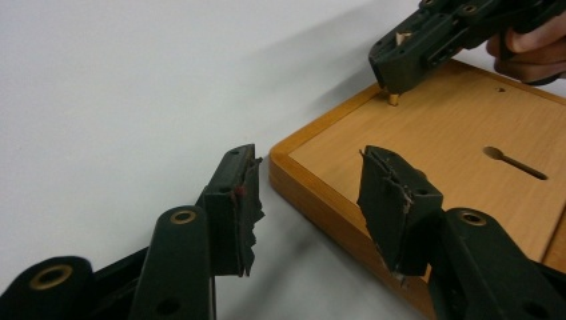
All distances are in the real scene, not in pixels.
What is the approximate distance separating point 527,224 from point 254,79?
173 mm

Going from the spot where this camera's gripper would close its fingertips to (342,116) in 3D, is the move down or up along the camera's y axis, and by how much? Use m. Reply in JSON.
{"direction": "up", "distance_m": 0.033}

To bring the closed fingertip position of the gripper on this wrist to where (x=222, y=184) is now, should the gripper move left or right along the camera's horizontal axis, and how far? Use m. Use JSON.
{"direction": "left", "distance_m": 0.025}

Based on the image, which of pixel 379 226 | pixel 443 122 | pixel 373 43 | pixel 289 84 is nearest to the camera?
pixel 379 226

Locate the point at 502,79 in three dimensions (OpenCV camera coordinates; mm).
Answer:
(162, -60, 213)

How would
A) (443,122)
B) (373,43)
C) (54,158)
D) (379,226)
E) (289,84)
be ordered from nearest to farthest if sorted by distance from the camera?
(379,226) < (54,158) < (443,122) < (289,84) < (373,43)

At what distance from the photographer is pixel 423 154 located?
157 millimetres

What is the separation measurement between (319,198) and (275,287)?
0.043 m

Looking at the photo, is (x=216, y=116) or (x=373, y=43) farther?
(x=373, y=43)

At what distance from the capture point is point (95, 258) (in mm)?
120

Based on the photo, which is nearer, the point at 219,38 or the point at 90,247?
the point at 90,247

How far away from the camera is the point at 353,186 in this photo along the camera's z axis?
137 mm

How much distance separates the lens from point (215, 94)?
0.614 ft

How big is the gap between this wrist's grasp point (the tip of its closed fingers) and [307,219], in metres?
0.038

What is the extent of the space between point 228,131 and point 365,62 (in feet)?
0.439

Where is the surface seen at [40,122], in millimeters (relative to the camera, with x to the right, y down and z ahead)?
(-131, -21, 155)

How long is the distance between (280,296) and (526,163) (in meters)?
0.153

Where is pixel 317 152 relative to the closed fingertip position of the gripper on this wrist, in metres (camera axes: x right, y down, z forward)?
(0.008, -0.011, 0.034)

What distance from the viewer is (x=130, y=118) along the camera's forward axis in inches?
6.51

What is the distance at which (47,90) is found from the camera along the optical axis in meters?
0.168

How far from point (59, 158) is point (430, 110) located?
211 mm

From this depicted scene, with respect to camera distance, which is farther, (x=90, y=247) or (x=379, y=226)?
(x=90, y=247)

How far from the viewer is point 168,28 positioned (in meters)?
0.222

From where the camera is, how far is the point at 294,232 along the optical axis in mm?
139

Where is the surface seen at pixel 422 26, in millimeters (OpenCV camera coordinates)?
(75, -72, 154)

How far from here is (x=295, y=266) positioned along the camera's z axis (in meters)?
0.130

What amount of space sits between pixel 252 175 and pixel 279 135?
0.293 feet
